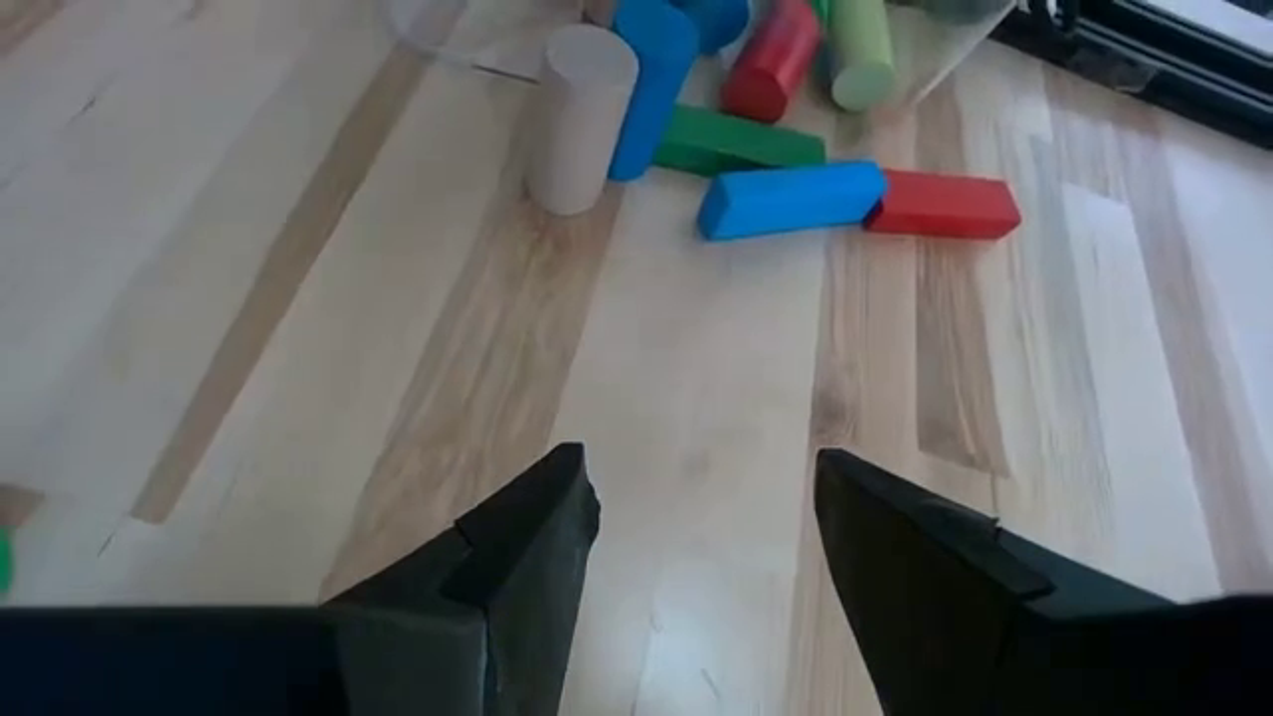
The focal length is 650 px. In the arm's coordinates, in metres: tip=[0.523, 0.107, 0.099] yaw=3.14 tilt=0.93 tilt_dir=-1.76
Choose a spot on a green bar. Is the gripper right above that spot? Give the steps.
Green bar: pixel (736, 146)
Going straight down, the gripper lands at: (602, 590)
Error right in the picture ≈ 0.044 m
Error up in the picture ≈ 0.172 m
Picture right, in the arm's axes = (cos(yaw), sin(yaw)) = (cos(3.14), sin(3.14)) = (-1.000, 0.002)
Picture up, in the arm's axes = (-sin(yaw), cos(yaw)) = (-0.002, -1.000)
Move = error right × picture right + error up × picture up = 0.044 × (-1.000, 0.002) + 0.172 × (-0.002, -1.000) = (-0.044, -0.172) m
Goal = tip + move = (0.523, 0.107) + (-0.044, -0.172) = (0.479, -0.065) m
Length of the move = √((-0.044)² + (-0.172)²) = 0.178 m
Lined up (within 0.02 m)? 0.178 ≥ 0.02, so no
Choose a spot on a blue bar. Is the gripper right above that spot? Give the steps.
Blue bar: pixel (790, 199)
Going straight down, the gripper lands at: (602, 590)
Error right in the picture ≈ 0.063 m
Error up in the picture ≈ 0.143 m
Picture right, in the arm's axes = (cos(yaw), sin(yaw)) = (cos(3.14), sin(3.14)) = (-1.000, 0.002)
Picture up, in the arm's axes = (-sin(yaw), cos(yaw)) = (-0.002, -1.000)
Move = error right × picture right + error up × picture up = 0.063 × (-1.000, 0.002) + 0.143 × (-0.002, -1.000) = (-0.063, -0.143) m
Goal = tip + move = (0.523, 0.107) + (-0.063, -0.143) = (0.460, -0.036) m
Length of the move = √((-0.063)² + (-0.143)²) = 0.156 m
Lined up (within 0.02 m)? 0.156 ≥ 0.02, so no
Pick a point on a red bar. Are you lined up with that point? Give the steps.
Red bar: pixel (937, 203)
Going straight down, the gripper lands at: (602, 590)
Error right in the picture ≈ 0.137 m
Error up in the picture ≈ 0.164 m
Picture right, in the arm's axes = (cos(yaw), sin(yaw)) = (cos(3.14), sin(3.14)) = (-1.000, 0.002)
Picture up, in the arm's axes = (-sin(yaw), cos(yaw)) = (-0.002, -1.000)
Move = error right × picture right + error up × picture up = 0.137 × (-1.000, 0.002) + 0.164 × (-0.002, -1.000) = (-0.137, -0.164) m
Goal = tip + move = (0.523, 0.107) + (-0.137, -0.164) = (0.386, -0.057) m
Length of the move = √((-0.137)² + (-0.164)²) = 0.214 m
Lined up (within 0.02 m)? 0.214 ≥ 0.02, so no
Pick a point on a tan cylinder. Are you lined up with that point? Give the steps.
Tan cylinder: pixel (577, 90)
Going straight down, the gripper lands at: (602, 590)
Error right in the picture ≈ -0.025 m
Error up in the picture ≈ 0.131 m
Picture right, in the arm's axes = (cos(yaw), sin(yaw)) = (cos(3.14), sin(3.14)) = (-1.000, 0.002)
Picture up, in the arm's axes = (-sin(yaw), cos(yaw)) = (-0.002, -1.000)
Move = error right × picture right + error up × picture up = -0.025 × (-1.000, 0.002) + 0.131 × (-0.002, -1.000) = (0.025, -0.131) m
Goal = tip + move = (0.523, 0.107) + (0.025, -0.131) = (0.548, -0.024) m
Length of the move = √(0.025² + (-0.131)²) = 0.133 m
Lined up (within 0.02 m)? 0.133 ≥ 0.02, so no
